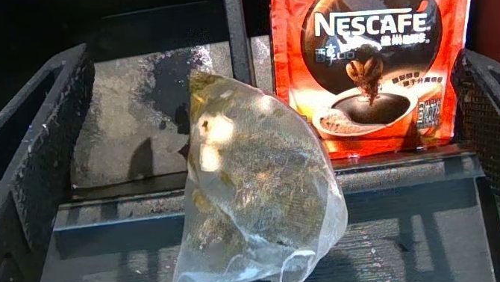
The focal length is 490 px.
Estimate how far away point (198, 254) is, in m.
0.118
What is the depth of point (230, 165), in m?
0.115
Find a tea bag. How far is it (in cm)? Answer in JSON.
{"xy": [265, 206], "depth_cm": 11.0}
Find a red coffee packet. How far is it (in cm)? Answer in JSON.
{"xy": [368, 9], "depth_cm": 14.7}
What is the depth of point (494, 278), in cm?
19.3
